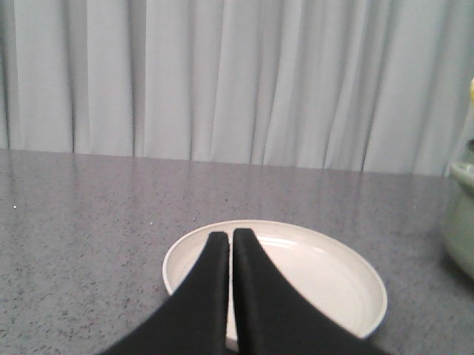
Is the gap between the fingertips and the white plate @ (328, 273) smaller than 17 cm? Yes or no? no
